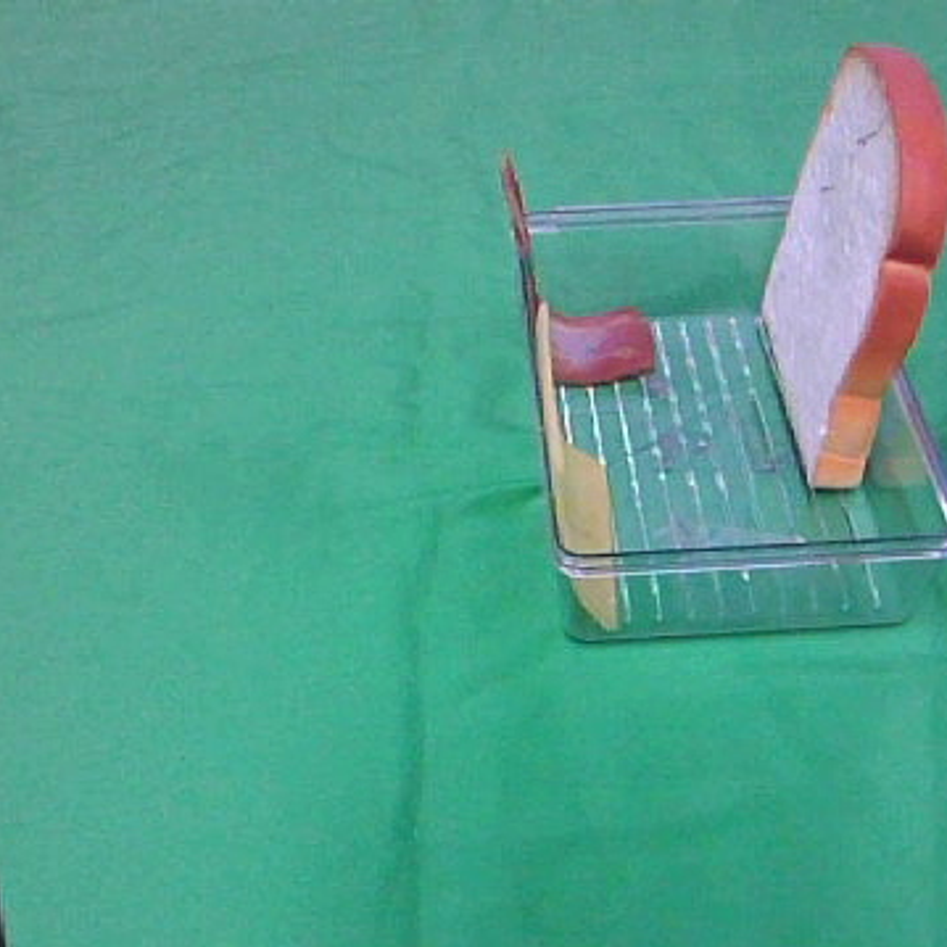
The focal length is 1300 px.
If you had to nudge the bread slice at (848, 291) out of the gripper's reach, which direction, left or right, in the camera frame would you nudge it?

right

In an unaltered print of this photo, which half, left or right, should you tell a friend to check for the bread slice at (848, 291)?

right

